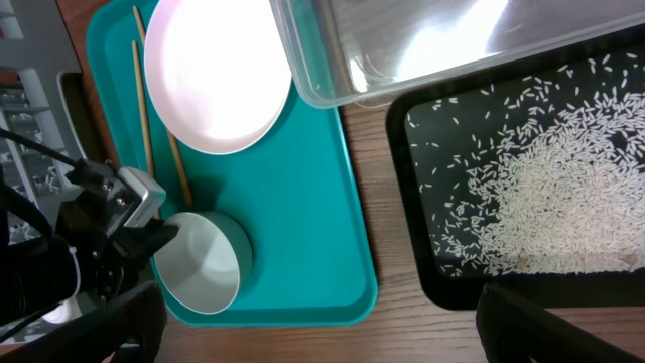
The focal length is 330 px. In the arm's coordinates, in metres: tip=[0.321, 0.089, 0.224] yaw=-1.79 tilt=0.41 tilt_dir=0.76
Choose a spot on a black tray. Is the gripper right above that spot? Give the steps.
Black tray: at (612, 288)
Going straight down, the gripper lands at: (404, 172)
Gap right in the picture ≈ 0.165 m
Gap up in the picture ≈ -0.078 m
Picture right, in the arm's axes = (cos(yaw), sin(yaw)) = (cos(-1.79), sin(-1.79)) = (-0.217, -0.976)
Picture up, in the arm's axes = (-sin(yaw), cos(yaw)) = (0.976, -0.217)
Move = gap right * picture right + gap up * picture up = 0.165 * (-0.217, -0.976) + (-0.078) * (0.976, -0.217) = (-0.112, -0.144) m
Target = tip + move = (0.321, 0.089) + (-0.112, -0.144) = (0.209, -0.055) m
Length of the move = sqrt((-0.112)^2 + (-0.144)^2) = 0.182 m
Lined up (within 0.02 m)? 0.182 >= 0.02, so no
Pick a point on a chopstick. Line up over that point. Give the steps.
Chopstick: at (179, 165)
Going straight down, the gripper lands at: (404, 172)
Gap right in the picture ≈ -0.267 m
Gap up in the picture ≈ -0.011 m, after correcting for the viewing angle (in raw pixels, the point is above the landing spot)
Picture right, in the arm's axes = (cos(yaw), sin(yaw)) = (cos(-1.79), sin(-1.79)) = (-0.217, -0.976)
Picture up, in the arm's axes = (-sin(yaw), cos(yaw)) = (0.976, -0.217)
Move = gap right * picture right + gap up * picture up = -0.267 * (-0.217, -0.976) + (-0.011) * (0.976, -0.217) = (0.047, 0.263) m
Target = tip + move = (0.321, 0.089) + (0.047, 0.263) = (0.368, 0.352) m
Length of the move = sqrt(0.047^2 + 0.263^2) = 0.267 m
Lined up to begin with (within 0.02 m)? 0.267 >= 0.02, so no
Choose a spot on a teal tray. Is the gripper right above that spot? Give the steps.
Teal tray: at (280, 186)
Going straight down, the gripper lands at: (404, 172)
Gap right in the picture ≈ -0.131 m
Gap up in the picture ≈ -0.025 m
Picture right, in the arm's axes = (cos(yaw), sin(yaw)) = (cos(-1.79), sin(-1.79)) = (-0.217, -0.976)
Picture up, in the arm's axes = (-sin(yaw), cos(yaw)) = (0.976, -0.217)
Move = gap right * picture right + gap up * picture up = -0.131 * (-0.217, -0.976) + (-0.025) * (0.976, -0.217) = (0.004, 0.133) m
Target = tip + move = (0.321, 0.089) + (0.004, 0.133) = (0.325, 0.222) m
Length of the move = sqrt(0.004^2 + 0.133^2) = 0.133 m
Lined up (within 0.02 m)? 0.133 >= 0.02, so no
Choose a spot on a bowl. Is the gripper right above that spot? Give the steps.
Bowl: at (205, 260)
Going straight down, the gripper lands at: (404, 172)
Gap right in the picture ≈ -0.240 m
Gap up in the picture ≈ -0.131 m
Picture right, in the arm's axes = (cos(yaw), sin(yaw)) = (cos(-1.79), sin(-1.79)) = (-0.217, -0.976)
Picture up, in the arm's axes = (-sin(yaw), cos(yaw)) = (0.976, -0.217)
Move = gap right * picture right + gap up * picture up = -0.240 * (-0.217, -0.976) + (-0.131) * (0.976, -0.217) = (-0.076, 0.263) m
Target = tip + move = (0.321, 0.089) + (-0.076, 0.263) = (0.245, 0.352) m
Length of the move = sqrt((-0.076)^2 + 0.263^2) = 0.274 m
Lined up (within 0.02 m)? 0.274 >= 0.02, so no
